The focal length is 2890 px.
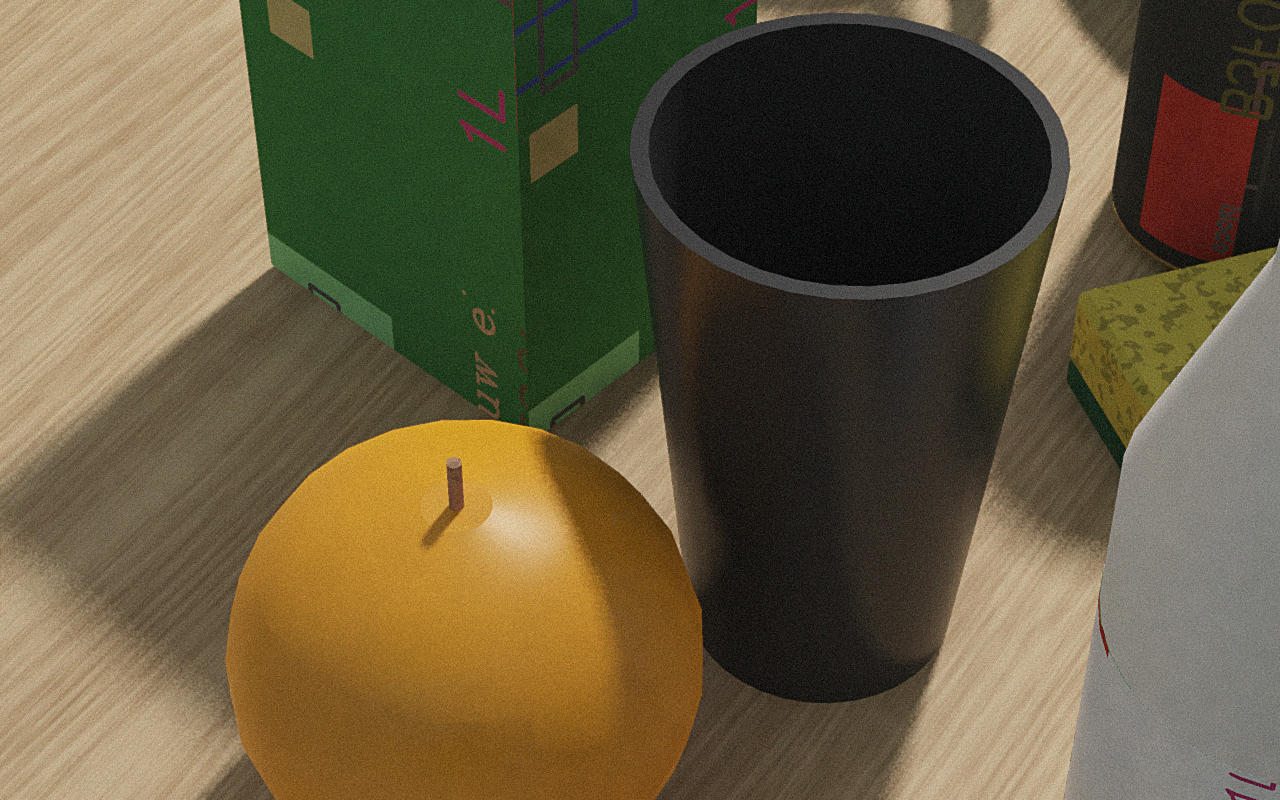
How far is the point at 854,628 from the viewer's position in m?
0.518

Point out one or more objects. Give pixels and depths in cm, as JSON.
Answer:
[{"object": "cup", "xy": [837, 383], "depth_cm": 46.4}]

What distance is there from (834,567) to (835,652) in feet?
0.086

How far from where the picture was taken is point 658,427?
0.586 metres

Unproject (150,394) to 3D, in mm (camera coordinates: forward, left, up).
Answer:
(593, 100, 1)

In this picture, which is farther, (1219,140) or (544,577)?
(1219,140)

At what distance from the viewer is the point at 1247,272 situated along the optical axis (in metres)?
0.582

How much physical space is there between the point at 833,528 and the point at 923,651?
5.3 centimetres

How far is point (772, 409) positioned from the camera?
0.473 meters

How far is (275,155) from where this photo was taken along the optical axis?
592 mm

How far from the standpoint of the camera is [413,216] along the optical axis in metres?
0.566

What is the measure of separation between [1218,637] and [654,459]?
224 millimetres

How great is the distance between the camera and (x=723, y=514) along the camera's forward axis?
19.83 inches

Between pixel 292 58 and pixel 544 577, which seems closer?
pixel 544 577

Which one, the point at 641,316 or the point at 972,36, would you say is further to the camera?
the point at 972,36

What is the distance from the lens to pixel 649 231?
468 millimetres

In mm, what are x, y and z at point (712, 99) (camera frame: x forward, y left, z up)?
(496, -12, 52)

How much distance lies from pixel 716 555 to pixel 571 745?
0.212 ft
